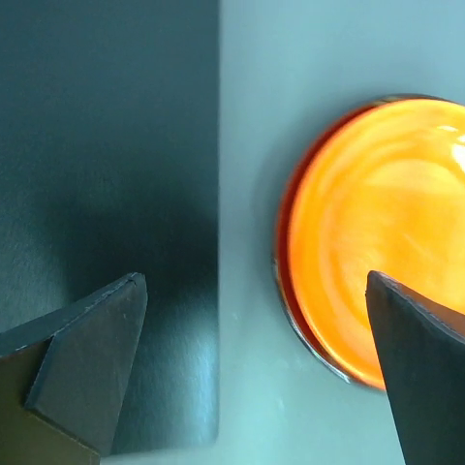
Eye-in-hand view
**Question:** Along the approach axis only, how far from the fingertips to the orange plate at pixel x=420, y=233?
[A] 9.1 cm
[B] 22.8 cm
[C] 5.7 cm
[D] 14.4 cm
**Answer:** [C] 5.7 cm

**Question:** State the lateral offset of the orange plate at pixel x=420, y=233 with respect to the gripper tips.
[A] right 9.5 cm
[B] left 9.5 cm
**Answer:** [A] right 9.5 cm

